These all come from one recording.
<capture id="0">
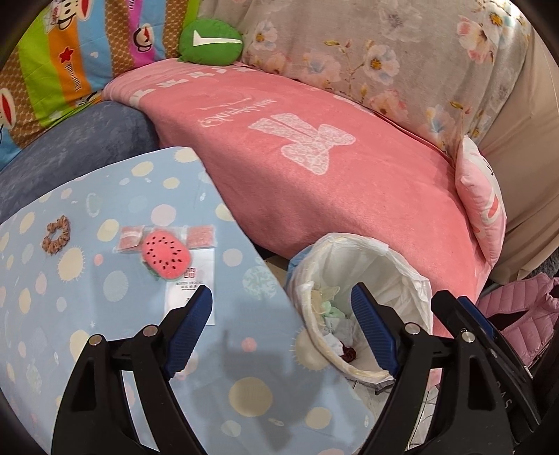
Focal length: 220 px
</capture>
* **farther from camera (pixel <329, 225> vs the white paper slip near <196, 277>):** pixel <329, 225>
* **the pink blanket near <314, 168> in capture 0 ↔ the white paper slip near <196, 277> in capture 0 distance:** 301 millimeters
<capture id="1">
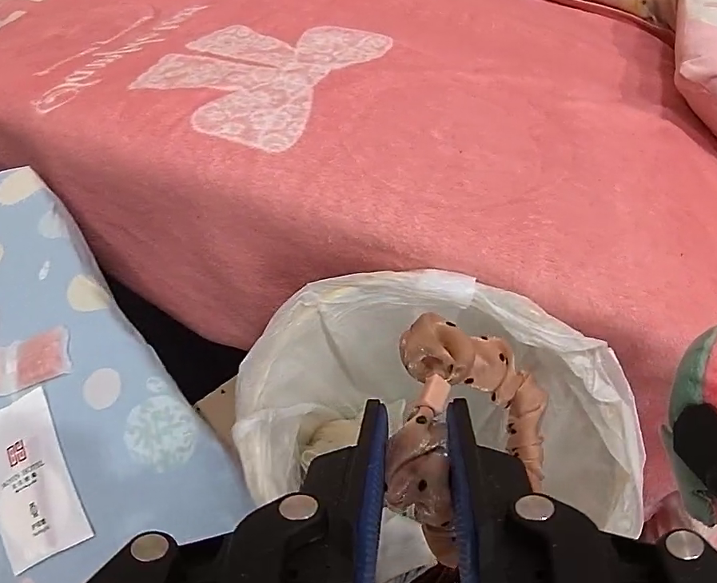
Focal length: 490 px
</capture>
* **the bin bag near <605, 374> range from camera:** 309 millimeters
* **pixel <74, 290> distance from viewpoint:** 345 millimeters
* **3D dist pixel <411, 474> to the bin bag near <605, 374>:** 247 millimeters
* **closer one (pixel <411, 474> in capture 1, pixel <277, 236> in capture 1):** pixel <411, 474> in capture 1
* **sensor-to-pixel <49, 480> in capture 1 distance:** 254 millimeters
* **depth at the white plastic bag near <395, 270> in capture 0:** 361 millimeters
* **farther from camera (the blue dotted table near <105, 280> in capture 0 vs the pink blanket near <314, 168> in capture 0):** the pink blanket
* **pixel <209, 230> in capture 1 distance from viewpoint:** 423 millimeters
